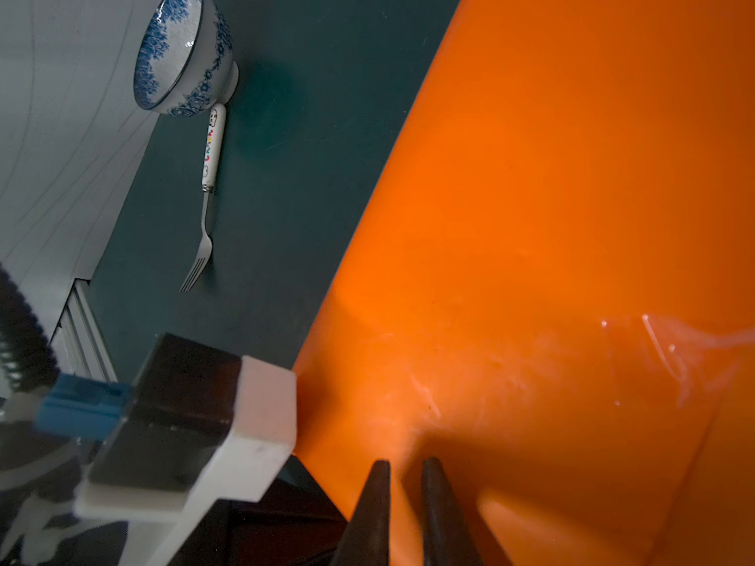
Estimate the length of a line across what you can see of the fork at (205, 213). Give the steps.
Actual span ~ 17.2 cm
Opposite edges: (193, 285), (224, 106)
Apparent span = sqrt((224 - 193)**2 + (285 - 106)**2) = 182 px
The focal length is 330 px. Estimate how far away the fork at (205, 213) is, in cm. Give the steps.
Distance = focal length * actual span / apparent span = 330 * 17.2 / 182 = 31.2 cm
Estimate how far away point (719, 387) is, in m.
0.07
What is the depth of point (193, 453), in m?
0.09
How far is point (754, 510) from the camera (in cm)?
6.8
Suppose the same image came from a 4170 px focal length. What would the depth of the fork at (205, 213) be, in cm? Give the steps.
Distance = focal length * actual span / apparent span = 4170 * 17.2 / 182 = 394.1 cm
